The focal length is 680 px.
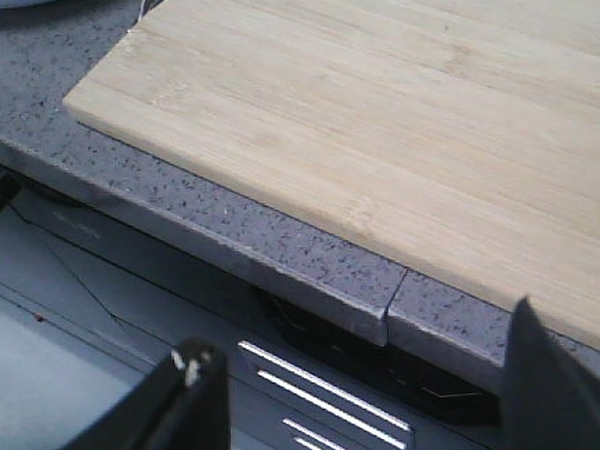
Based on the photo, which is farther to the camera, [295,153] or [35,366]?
[35,366]

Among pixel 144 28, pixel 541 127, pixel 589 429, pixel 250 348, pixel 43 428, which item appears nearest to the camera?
pixel 589 429

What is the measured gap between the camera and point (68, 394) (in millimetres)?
1216

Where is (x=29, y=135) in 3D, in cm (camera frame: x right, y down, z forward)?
(-15.3, -5.1, 39.8)

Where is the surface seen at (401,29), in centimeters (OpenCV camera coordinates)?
(5.8, -11.2, 38.4)

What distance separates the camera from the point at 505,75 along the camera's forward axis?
1.172 feet

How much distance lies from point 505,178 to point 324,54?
5.02 inches

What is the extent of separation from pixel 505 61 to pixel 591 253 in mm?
121

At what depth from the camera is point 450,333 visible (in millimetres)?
306

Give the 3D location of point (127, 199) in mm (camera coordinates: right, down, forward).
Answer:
(-91, -14, 369)

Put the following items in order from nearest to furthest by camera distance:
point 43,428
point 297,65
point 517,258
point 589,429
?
point 589,429 < point 517,258 < point 297,65 < point 43,428

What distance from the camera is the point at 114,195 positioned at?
373 mm

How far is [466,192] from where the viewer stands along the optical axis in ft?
1.064

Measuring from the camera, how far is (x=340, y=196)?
0.333 m

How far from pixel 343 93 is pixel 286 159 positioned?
0.052 meters

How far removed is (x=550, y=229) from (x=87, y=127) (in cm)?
25.8

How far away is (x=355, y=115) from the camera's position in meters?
0.357

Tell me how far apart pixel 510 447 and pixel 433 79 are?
281 millimetres

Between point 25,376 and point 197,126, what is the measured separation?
3.358ft

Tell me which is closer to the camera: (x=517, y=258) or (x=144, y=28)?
(x=517, y=258)

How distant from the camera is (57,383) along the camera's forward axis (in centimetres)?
122.8

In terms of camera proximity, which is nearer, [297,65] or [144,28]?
[297,65]

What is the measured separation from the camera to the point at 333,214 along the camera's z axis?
329 mm
